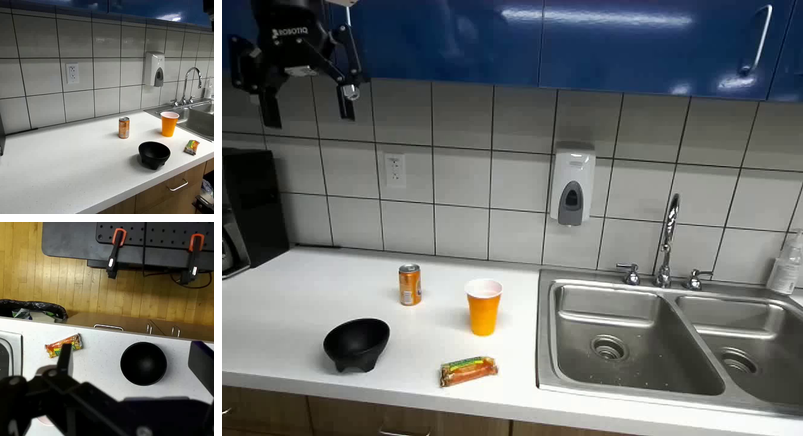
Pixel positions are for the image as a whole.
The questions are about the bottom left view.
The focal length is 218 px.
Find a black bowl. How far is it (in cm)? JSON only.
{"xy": [143, 364], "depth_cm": 64.4}
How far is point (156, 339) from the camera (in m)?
0.64
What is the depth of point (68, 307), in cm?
161.4
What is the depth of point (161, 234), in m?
0.56
